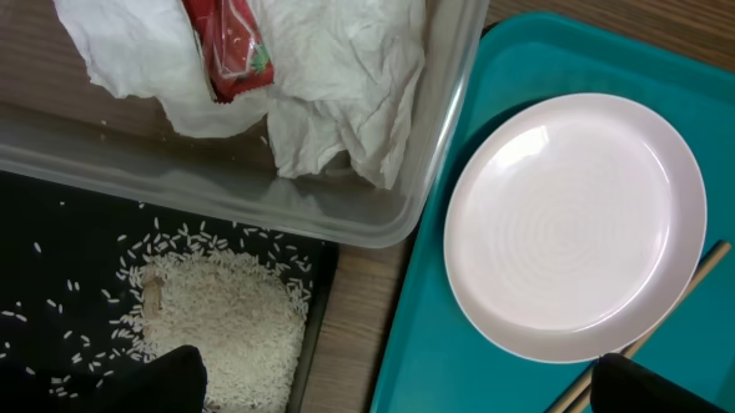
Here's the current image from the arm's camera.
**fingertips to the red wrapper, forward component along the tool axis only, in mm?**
163

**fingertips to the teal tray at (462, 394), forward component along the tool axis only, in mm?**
152

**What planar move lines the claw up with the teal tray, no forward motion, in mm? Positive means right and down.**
(+48, +183)

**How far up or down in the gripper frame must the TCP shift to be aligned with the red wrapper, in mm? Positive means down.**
-57

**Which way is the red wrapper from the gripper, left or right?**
left

